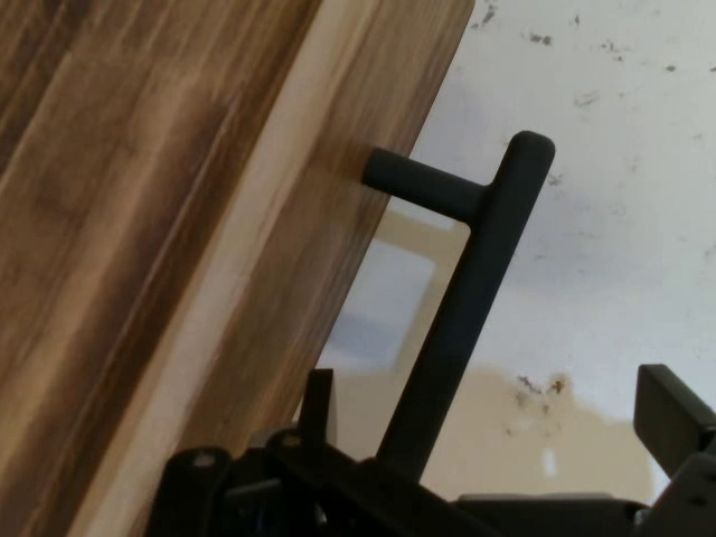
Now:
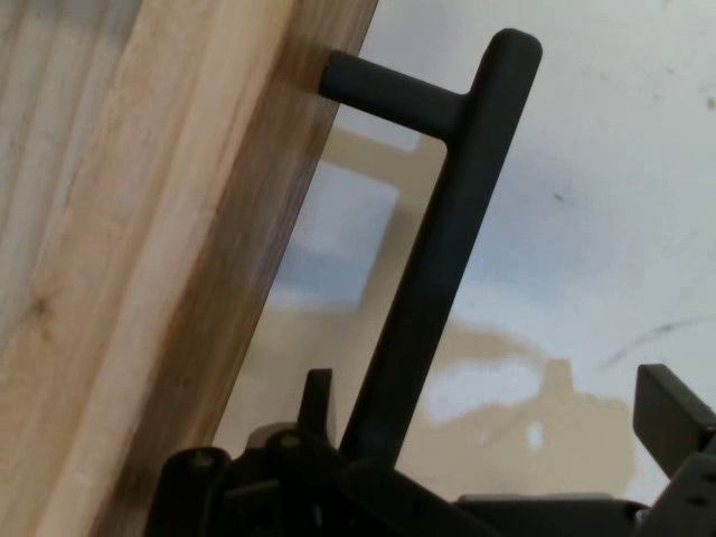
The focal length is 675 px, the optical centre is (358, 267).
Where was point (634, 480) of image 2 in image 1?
out of view
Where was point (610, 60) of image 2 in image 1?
out of view
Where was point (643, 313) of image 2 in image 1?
out of view
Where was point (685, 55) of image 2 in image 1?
out of view
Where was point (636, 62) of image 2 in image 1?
out of view
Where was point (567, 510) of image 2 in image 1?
on the gripper
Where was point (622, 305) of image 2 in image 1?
out of view
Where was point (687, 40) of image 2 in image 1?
out of view
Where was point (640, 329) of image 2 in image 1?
out of view
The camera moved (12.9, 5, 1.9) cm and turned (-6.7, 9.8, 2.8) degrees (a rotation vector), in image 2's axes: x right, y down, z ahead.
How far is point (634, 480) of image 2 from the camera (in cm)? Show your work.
In image 1: out of view, so can't triangulate
Depth by eye ≈ 24.6 cm
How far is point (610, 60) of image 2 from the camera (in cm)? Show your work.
In image 1: out of view, so can't triangulate
Depth by eye ≈ 25.7 cm
